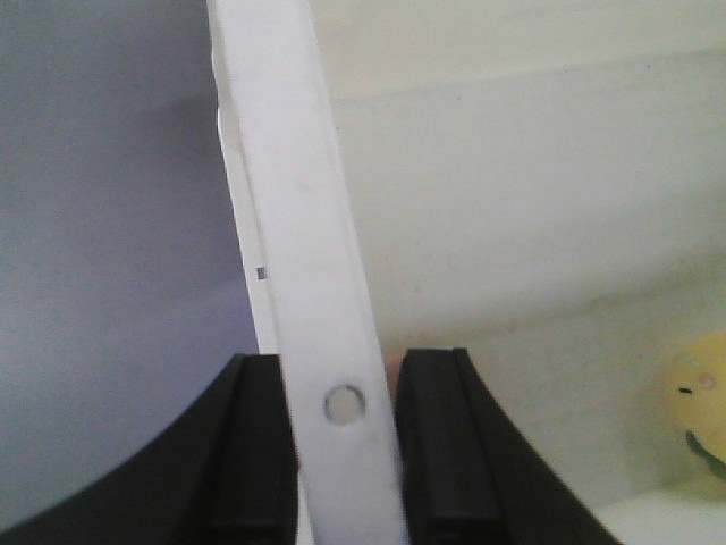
farther of the point at <356, 206> and the point at <488, 445>	the point at <356, 206>
the point at <396, 168> / the point at <539, 99> distance	10.4 centimeters
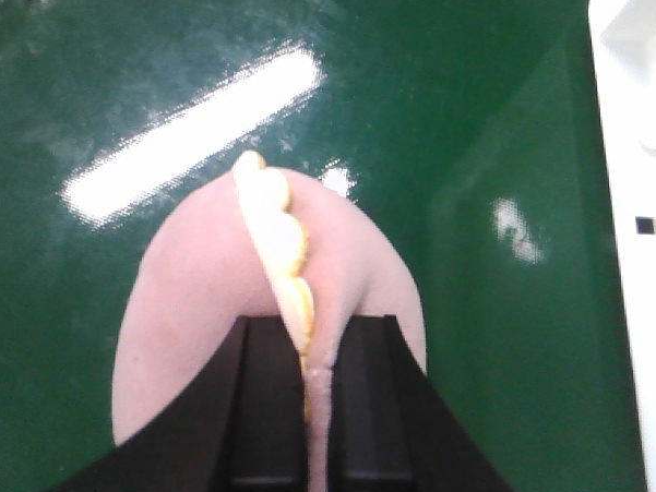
farther of the point at <593, 446> and the point at <512, 118>	the point at <512, 118>
the point at <512, 118> / the point at <524, 249> distance	5.2 centimeters
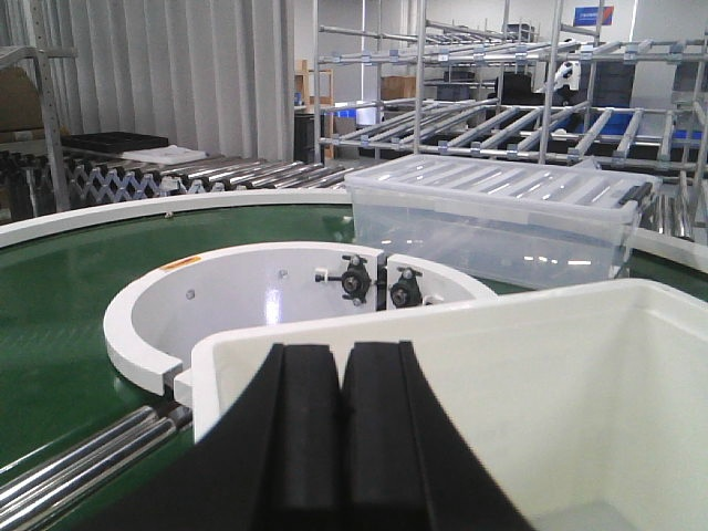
farther of the point at <482, 226> and the point at <267, 224>	the point at <267, 224>
the point at <482, 226> / the point at <281, 329> distance	74.7 centimeters
